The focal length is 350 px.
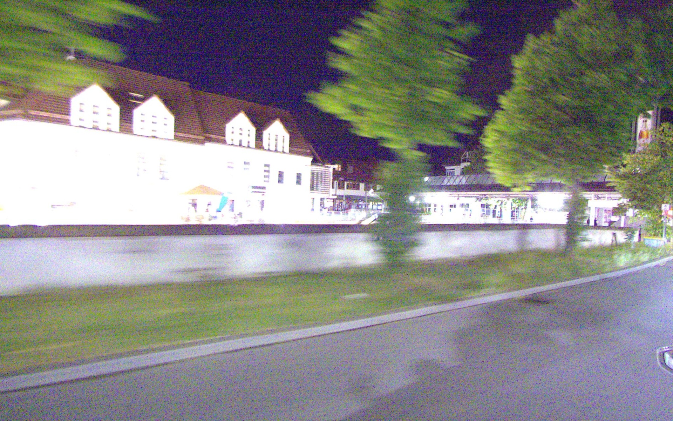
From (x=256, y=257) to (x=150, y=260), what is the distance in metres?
1.79

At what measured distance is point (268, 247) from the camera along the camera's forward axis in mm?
6789

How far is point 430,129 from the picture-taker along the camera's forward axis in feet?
22.0

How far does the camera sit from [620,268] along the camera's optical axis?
30.8ft

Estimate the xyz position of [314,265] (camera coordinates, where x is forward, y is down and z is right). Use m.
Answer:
(7.35, 1.07, -0.52)

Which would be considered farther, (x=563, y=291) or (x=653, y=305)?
(x=563, y=291)

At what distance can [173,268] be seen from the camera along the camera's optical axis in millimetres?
5883

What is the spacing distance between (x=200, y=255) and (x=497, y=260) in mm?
7841

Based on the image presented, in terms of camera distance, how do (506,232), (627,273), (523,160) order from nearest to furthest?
(627,273) < (523,160) < (506,232)

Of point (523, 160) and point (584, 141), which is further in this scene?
point (523, 160)

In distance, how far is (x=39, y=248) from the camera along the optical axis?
5019mm

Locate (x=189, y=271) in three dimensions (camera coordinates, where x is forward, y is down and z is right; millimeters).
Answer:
(6085, 982, -2630)

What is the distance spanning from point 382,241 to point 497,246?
6.35 meters

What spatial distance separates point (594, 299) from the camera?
20.6 feet

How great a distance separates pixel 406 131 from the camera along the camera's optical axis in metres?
6.31

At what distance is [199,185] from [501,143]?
22.6m

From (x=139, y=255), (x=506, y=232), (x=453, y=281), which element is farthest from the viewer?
(x=506, y=232)

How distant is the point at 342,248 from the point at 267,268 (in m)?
1.78

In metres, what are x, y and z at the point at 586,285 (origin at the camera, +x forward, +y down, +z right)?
(7.29, 1.47, 5.23)

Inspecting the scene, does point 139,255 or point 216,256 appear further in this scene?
point 216,256

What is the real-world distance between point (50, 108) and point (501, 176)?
30.8m

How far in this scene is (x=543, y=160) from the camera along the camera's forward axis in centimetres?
1054

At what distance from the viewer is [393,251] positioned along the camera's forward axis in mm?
6413
